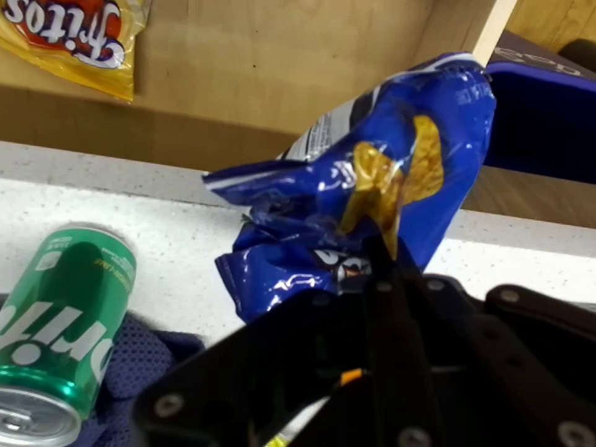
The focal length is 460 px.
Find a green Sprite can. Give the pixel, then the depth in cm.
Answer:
[48, 329], 21.2 cm

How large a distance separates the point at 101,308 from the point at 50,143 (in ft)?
0.718

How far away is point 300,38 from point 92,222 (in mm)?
201

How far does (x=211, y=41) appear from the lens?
1.128 ft

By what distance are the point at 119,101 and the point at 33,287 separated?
0.197 meters

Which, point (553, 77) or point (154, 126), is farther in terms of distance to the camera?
point (553, 77)

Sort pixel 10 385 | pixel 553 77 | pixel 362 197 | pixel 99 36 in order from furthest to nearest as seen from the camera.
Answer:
pixel 553 77 > pixel 99 36 > pixel 10 385 > pixel 362 197

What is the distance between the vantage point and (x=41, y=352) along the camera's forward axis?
20.3cm

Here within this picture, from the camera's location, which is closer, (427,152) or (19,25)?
(427,152)

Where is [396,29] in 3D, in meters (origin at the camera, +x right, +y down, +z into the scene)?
(0.074, -0.145, 0.340)

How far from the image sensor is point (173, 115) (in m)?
0.382

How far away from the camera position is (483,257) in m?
0.310

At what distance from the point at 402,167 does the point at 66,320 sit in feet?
0.584

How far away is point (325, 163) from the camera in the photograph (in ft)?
0.437

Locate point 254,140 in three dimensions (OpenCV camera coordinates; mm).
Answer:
(-38, -72, 398)

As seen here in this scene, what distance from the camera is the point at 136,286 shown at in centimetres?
30.4

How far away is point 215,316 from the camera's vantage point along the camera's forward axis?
33.1cm

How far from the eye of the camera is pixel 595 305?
1.158 feet
